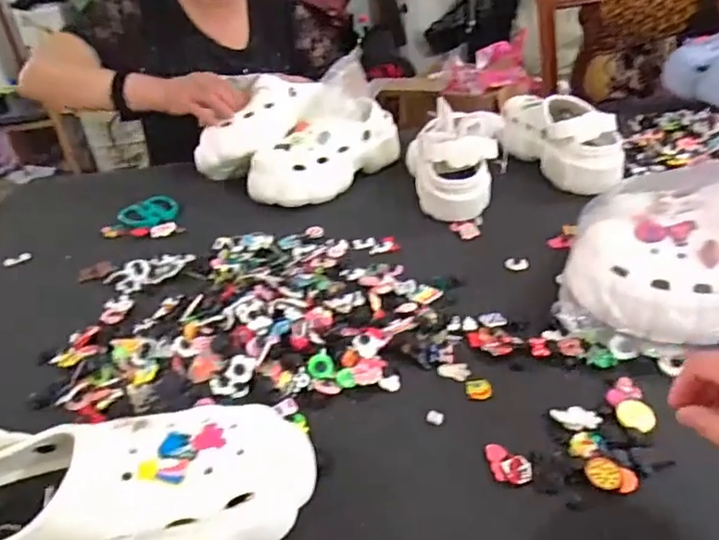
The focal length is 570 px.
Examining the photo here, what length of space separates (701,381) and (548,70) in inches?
49.92

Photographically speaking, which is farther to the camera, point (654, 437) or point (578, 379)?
point (578, 379)

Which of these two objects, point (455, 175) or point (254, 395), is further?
point (455, 175)

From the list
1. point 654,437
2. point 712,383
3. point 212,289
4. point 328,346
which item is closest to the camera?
point 712,383

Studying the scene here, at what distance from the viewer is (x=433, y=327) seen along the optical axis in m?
0.602

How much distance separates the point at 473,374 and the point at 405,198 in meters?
0.373

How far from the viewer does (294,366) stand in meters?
0.565

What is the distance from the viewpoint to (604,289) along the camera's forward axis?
1.802 feet

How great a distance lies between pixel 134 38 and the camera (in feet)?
3.325

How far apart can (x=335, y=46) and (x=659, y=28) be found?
1878 mm

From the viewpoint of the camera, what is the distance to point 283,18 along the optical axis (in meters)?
1.145

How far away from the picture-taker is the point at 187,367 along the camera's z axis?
22.43 inches

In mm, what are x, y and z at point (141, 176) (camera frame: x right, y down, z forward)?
(-347, -148, 912)

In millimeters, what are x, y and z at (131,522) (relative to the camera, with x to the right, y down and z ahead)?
(-147, 162, 368)

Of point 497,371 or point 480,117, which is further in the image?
point 480,117

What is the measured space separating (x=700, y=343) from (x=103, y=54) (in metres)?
0.981

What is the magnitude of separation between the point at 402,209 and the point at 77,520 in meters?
0.586

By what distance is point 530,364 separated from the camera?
1.808ft

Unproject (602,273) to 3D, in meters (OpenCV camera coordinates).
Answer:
(0.235, 0.003, 0.553)

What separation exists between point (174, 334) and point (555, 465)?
40.1cm

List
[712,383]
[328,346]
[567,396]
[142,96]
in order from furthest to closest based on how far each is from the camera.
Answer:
1. [142,96]
2. [328,346]
3. [567,396]
4. [712,383]

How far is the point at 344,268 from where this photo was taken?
712 millimetres

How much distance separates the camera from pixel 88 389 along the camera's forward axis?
57.0 cm
